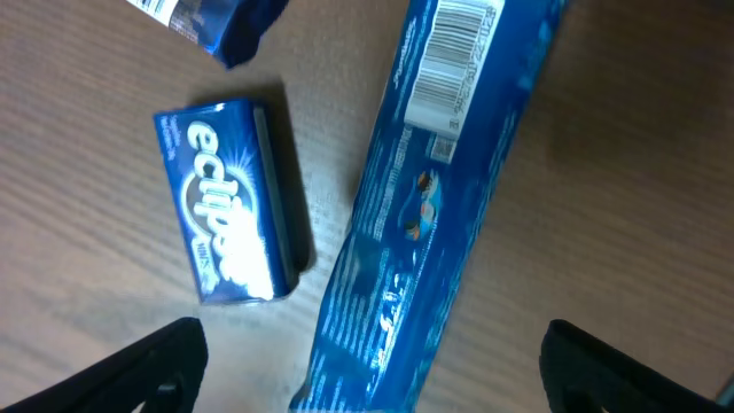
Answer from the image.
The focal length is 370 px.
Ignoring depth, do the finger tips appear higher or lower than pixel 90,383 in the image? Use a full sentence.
The finger tips are higher in the image.
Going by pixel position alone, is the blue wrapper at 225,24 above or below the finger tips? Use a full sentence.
The blue wrapper at 225,24 appears above the finger tips in the camera image.
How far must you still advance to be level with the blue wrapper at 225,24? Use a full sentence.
Projected onto the approach axis, the distance from the fingertips to the blue wrapper at 225,24 comes to 69mm.
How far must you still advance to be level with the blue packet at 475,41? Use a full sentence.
Projected onto the approach axis, the distance from the fingertips to the blue packet at 475,41 comes to 32mm.
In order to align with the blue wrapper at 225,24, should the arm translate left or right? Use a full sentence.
Horizontally, the blue wrapper at 225,24 is offset from the gripper to the left.
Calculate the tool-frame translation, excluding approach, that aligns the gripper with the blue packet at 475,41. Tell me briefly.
The gripper should go 27mm right and 68mm up.
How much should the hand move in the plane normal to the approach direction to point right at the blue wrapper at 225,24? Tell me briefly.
Go 48mm left and 73mm up.
